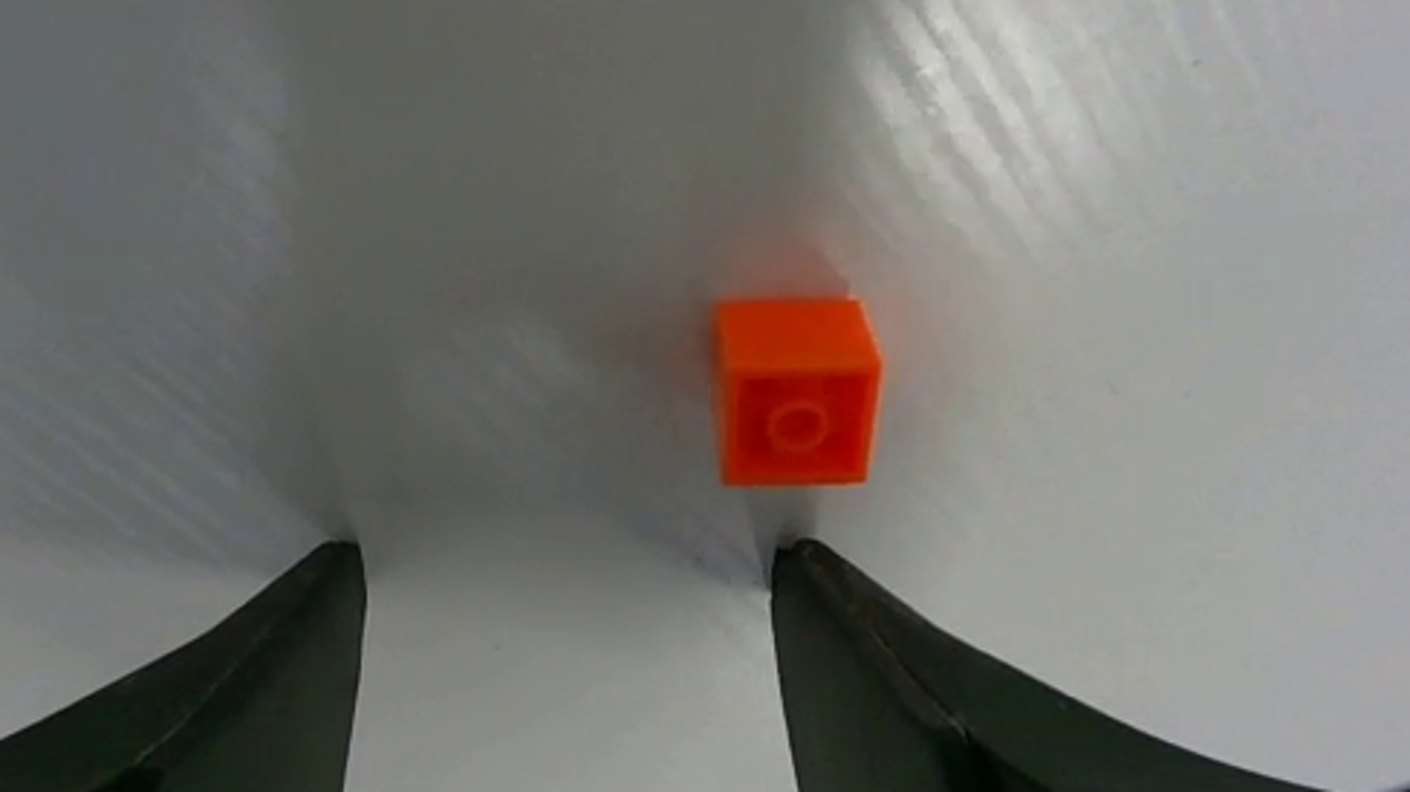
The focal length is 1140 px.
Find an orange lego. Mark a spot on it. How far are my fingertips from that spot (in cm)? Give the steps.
Where the fingertips would meet: pixel (568, 552), depth ~ 14.9 cm
Orange lego: pixel (796, 359), depth ~ 11.7 cm
Forward = object depth - fingertip depth = 11.7 - 14.9 = -3.2 cm
Right of the fingertips ~ 2.4 cm
Down from the fingertips ~ -2.4 cm
Distance = sqrt(forward**2 + right**2 + down**2) = sqrt((-3.2)**2 + 2.4**2 + (-2.4)**2) = 4.7 cm
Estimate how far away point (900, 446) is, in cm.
13.6
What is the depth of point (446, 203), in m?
0.12
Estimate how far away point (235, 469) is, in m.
0.14
